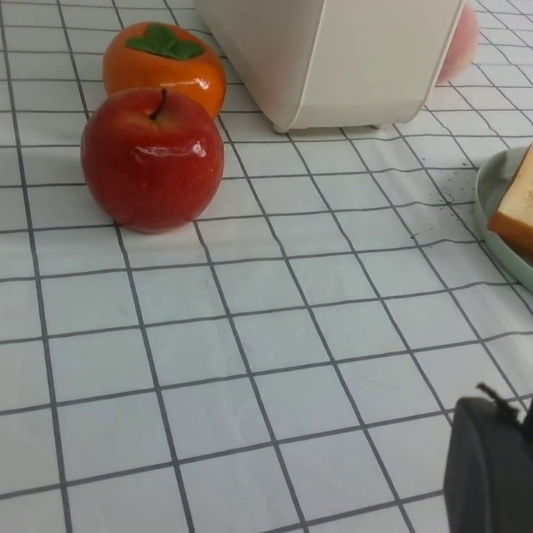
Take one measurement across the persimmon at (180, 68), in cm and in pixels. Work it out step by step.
Physical size ≈ 8.1 cm
Edge pixels: (105, 52), (226, 78)
Size in the image = √((226 − 105)² + (78 − 52)²) = 124 px
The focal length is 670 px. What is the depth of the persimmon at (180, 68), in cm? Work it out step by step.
Distance from the camera = focal length × physical size / size in the image = 670 × 8.1 / 124 = 43.8 cm
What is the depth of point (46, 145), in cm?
44.0
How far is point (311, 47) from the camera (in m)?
0.43
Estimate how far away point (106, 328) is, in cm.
34.4
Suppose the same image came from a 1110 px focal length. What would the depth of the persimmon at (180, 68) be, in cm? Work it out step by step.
Distance from the camera = focal length × physical size / size in the image = 1110 × 8.1 / 124 = 72.5 cm
